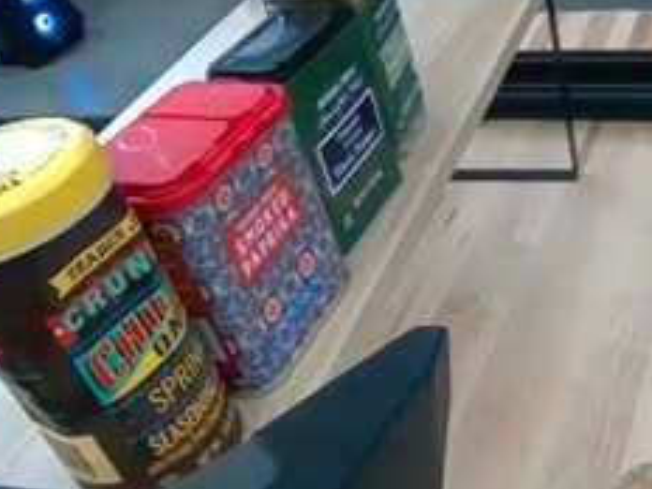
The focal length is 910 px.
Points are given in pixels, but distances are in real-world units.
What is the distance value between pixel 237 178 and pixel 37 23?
3610 mm

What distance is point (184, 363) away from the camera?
0.274 metres

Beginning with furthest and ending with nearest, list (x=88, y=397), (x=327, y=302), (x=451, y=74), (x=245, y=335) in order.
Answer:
1. (x=451, y=74)
2. (x=327, y=302)
3. (x=245, y=335)
4. (x=88, y=397)

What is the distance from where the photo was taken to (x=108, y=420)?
10.34 inches

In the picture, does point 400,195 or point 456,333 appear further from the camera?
point 456,333

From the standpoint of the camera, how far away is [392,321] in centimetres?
55.0

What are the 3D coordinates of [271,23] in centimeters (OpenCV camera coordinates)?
(-1.8, -8.0, 34.1)

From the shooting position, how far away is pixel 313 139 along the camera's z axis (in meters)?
0.326

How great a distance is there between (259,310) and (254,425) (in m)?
0.036

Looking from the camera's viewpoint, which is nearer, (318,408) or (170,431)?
(318,408)

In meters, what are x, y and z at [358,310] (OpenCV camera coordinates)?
(0.013, 0.023, 0.332)

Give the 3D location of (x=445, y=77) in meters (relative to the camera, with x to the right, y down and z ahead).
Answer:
(0.060, -0.084, 0.455)

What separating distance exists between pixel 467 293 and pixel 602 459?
155 mm

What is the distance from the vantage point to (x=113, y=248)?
250 millimetres

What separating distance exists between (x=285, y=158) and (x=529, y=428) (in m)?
0.219

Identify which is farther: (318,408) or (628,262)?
(628,262)

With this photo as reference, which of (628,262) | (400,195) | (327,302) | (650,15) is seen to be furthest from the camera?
(650,15)

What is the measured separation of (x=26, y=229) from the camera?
231 mm

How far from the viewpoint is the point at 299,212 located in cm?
31.9

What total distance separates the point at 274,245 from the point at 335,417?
0.226 meters

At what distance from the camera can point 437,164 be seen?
0.391 meters

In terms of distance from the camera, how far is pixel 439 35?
1.631ft
